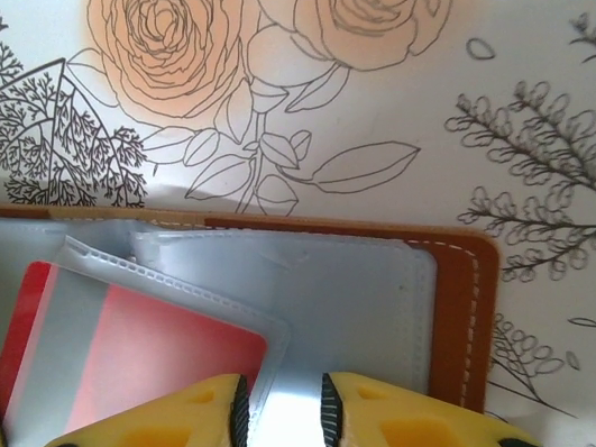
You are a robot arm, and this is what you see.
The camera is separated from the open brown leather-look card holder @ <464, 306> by 8.3 cm.
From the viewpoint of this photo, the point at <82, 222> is 10.0 cm away.
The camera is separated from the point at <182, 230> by 9.3 cm.
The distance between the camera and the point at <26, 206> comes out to 11.3 cm.
